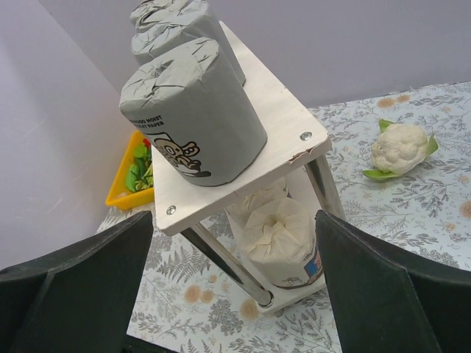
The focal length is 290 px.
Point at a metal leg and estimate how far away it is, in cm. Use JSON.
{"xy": [318, 169], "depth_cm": 31.0}
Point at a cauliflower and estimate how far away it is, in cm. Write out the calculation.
Pixel: (399, 148)
Endpoints: (400, 123), (400, 174)
Size in pixels = 174 − 123 = 51 px
Real size ≈ 10.2 cm
Depth = focal length × real size ÷ size in pixels = 290 × 10.2 ÷ 51 = 58.0 cm
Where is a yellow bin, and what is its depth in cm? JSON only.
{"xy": [141, 198], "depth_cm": 88.8}
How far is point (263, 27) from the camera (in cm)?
74.0
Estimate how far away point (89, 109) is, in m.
0.989
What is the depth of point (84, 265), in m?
0.083
